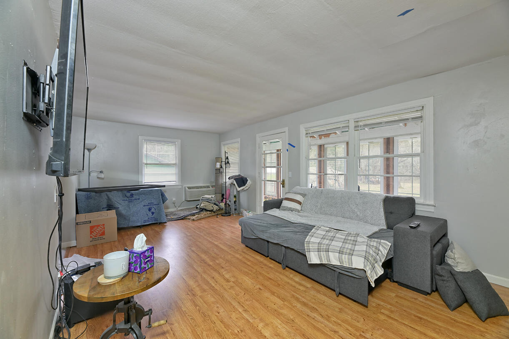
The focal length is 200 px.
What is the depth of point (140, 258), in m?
1.241
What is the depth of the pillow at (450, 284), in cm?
186.5
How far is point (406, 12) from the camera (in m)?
1.476
